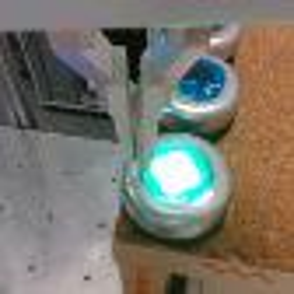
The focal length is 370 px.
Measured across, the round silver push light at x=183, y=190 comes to 2.5 in.
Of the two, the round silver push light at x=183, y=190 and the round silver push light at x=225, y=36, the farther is the round silver push light at x=225, y=36.
